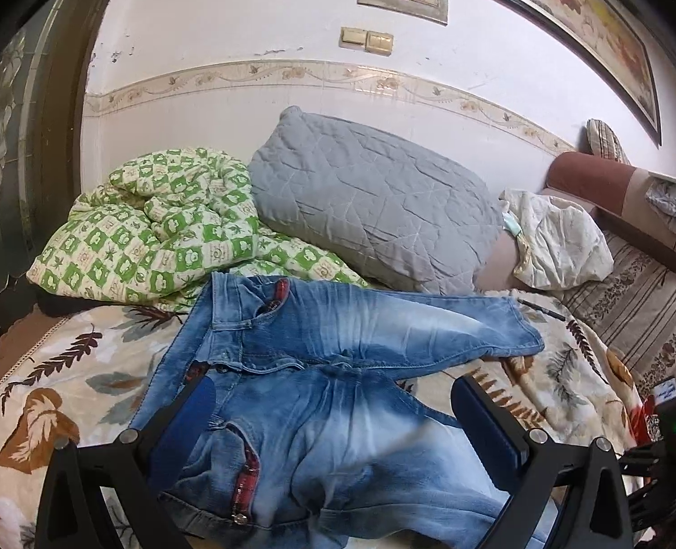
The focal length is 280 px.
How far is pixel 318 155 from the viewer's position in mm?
566

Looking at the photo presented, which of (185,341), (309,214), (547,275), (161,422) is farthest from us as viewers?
(547,275)

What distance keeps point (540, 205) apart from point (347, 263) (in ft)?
2.17

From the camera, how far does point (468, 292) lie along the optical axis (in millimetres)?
507

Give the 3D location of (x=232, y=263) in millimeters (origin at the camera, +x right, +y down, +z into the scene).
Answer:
(-173, -20, 432)

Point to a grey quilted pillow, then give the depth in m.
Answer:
[370,195], 0.525 m

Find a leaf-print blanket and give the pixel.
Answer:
(64, 371)

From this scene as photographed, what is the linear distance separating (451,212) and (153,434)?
58.8 centimetres

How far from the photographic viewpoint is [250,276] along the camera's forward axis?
1.458 feet

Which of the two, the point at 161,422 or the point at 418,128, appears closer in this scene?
the point at 161,422

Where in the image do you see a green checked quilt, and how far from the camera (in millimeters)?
(154,231), 429 millimeters

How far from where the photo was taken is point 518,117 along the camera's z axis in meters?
0.78

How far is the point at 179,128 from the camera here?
730 mm

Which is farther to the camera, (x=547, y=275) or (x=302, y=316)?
(x=547, y=275)

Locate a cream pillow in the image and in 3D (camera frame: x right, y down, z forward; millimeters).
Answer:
[558, 240], at (655, -117, 624)

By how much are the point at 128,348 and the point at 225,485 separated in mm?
261

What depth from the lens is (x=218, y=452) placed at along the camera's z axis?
6.75 inches

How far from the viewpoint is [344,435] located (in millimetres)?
215

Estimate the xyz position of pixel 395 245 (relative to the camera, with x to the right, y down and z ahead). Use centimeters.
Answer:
(10.4, -5.3, 49.5)

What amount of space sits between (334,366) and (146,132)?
1004mm

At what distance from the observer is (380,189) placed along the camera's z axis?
0.53 metres
